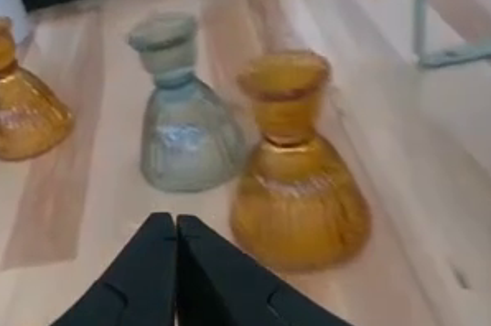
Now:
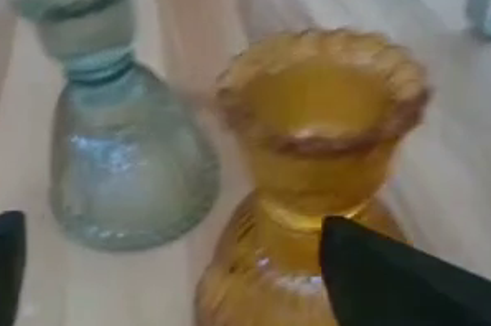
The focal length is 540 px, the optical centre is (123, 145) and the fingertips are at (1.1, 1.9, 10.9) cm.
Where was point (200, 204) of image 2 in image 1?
[235, 167]
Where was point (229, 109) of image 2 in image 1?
[242, 82]
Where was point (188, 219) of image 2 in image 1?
[228, 174]
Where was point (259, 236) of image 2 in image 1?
[262, 165]
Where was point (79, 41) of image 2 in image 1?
[165, 63]
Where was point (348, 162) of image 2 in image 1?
[297, 104]
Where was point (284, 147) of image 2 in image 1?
[267, 97]
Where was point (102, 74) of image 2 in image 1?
[177, 82]
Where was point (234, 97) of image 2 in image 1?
[244, 78]
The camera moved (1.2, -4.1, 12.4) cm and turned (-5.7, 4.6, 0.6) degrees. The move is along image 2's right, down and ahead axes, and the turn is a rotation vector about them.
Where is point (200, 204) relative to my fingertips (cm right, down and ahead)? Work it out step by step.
Same point in image 1: (235, 167)
Lens distortion: small
With the camera's turn undone = (235, 167) rotated by (5.7, -4.6, -0.6) degrees = (190, 112)
Parallax in y = 112 - 204 = -92 px
Pixels from centre = 112 - 145 = -33 px
Depth = (focal length * move down - pixels from centre * move ahead) / parallax = (540 * (-4.1) - (-33) * 12.4) / (-92) = (-2214 - (-409.2)) / (-92) = -1804.8 / (-92) = 19.6 cm
Right of the camera = (x - centre x) * depth / focal length = (200 - 123) * 19.6 / 540 = 2.8 cm
Down from the camera = (y - centre y) * depth / focal length = (204 - 145) * 19.6 / 540 = 2.1 cm
From the fingertips = (right, down, depth) - fingertips = (2.8, 2.1, 19.6) - (1.1, 1.9, 10.9) = (1.7, 0.2, 8.7) cm
Would the fingertips close on that exact spot? no
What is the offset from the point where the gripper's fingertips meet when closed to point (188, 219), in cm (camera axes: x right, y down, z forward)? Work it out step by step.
Same point in image 1: (228, 174)
Lens distortion: small
With the camera's turn undone = (228, 174) rotated by (5.7, -4.6, -0.6) degrees = (184, 119)
Parallax in y = 119 - 219 = -100 px
Pixels from centre = 119 - 145 = -26 px
Depth = (focal length * move down - pixels from centre * move ahead) / parallax = (540 * (-4.1) - (-26) * 12.4) / (-100) = (-2214 - (-322.4)) / (-100) = -1891.6 / (-100) = 18.9 cm
Right of the camera = (x - centre x) * depth / focal length = (188 - 123) * 18.9 / 540 = 2.3 cm
Down from the camera = (y - centre y) * depth / focal length = (219 - 145) * 18.9 / 540 = 2.6 cm
From the fingertips = (right, down, depth) - fingertips = (2.3, 2.6, 18.9) - (1.1, 1.9, 10.9) = (1.2, 0.7, 8.0) cm
Would the fingertips close on that exact spot? no
